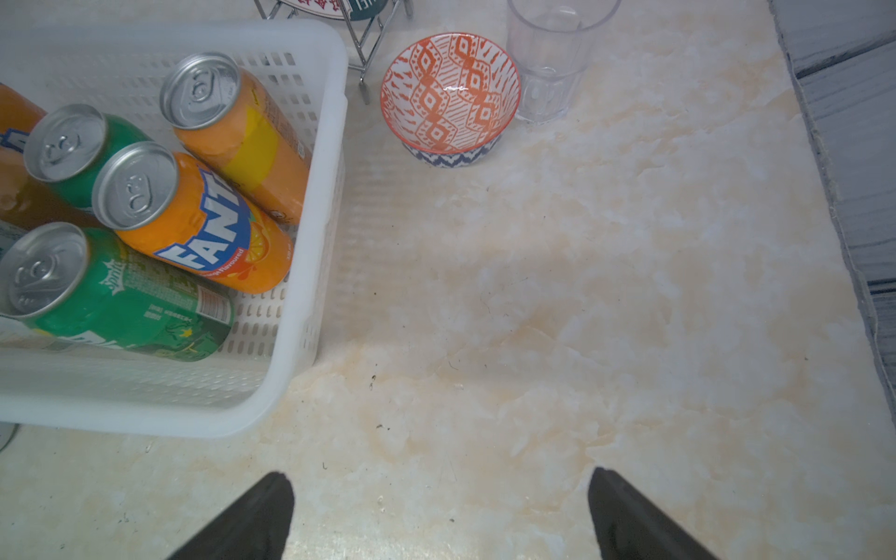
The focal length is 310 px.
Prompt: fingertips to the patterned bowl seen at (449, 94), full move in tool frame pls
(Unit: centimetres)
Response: Move the gripper 0.4 centimetres right, 11.3 centimetres up and 28.7 centimetres forward.

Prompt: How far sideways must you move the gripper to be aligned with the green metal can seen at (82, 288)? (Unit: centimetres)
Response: It's 19.5 centimetres left.

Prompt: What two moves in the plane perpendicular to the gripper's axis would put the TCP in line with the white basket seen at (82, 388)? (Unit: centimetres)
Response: In the tool frame, pointing the fingers straight at the white basket seen at (82, 388) calls for a shift of 21.5 centimetres left and 4.1 centimetres down.

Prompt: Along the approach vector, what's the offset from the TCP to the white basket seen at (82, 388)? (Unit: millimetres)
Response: 78 millimetres along the approach axis.

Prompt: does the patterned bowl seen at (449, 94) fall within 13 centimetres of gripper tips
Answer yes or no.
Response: no

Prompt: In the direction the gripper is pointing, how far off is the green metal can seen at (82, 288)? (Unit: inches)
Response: About 3.4 inches, forward only.

